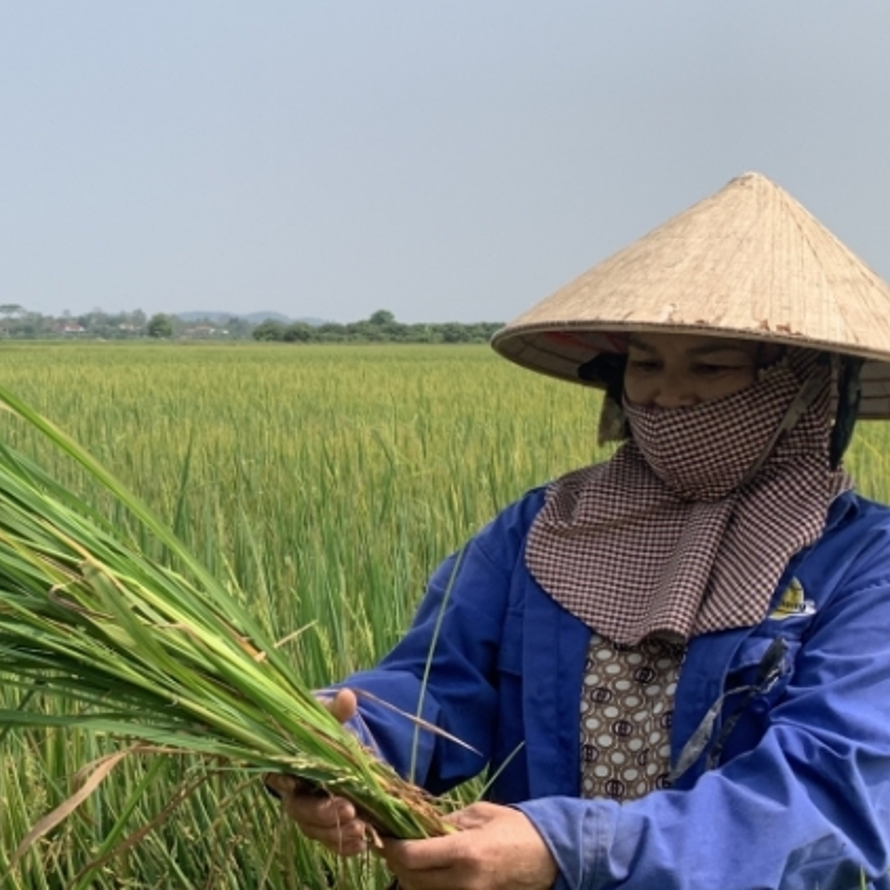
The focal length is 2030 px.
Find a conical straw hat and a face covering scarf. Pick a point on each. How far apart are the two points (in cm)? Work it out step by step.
Conical straw hat: at (753, 300), depth ≈ 171.5 cm
Face covering scarf: at (690, 511), depth ≈ 180.4 cm
Difference across the image ≈ 18.4 cm
Depth difference = 180.4 − 171.5 = 8.9 cm
Straight-line distance = √(difference across the image² + depth difference²) = √(18.4² + 8.9²) = 20.4 cm
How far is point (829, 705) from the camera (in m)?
1.58
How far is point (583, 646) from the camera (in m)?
1.78
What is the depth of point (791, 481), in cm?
174.0
